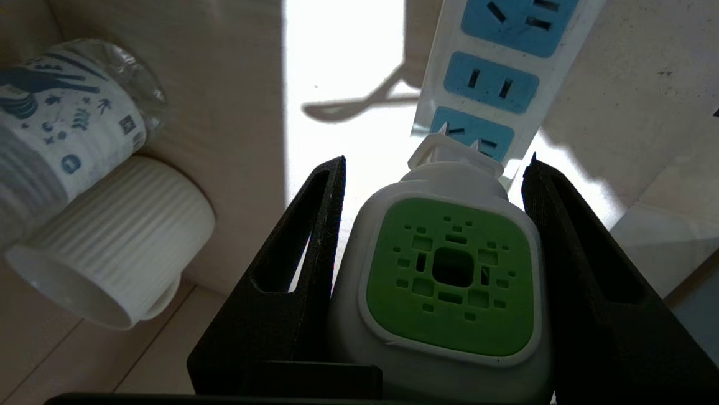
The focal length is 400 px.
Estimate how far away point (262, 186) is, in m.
0.291
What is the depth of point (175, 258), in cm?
29.3
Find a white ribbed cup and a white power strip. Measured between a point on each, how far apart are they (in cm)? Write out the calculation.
White ribbed cup: at (117, 236), depth ≈ 26.1 cm
White power strip: at (497, 37), depth ≈ 14.7 cm
Gap in the image plane ≈ 23.7 cm
Depth gap = 26.1 - 14.7 = 11.4 cm
Distance = √(gap in the image plane² + depth gap²) = √(23.7² + 11.4²) = 26.3 cm
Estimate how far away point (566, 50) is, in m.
0.143
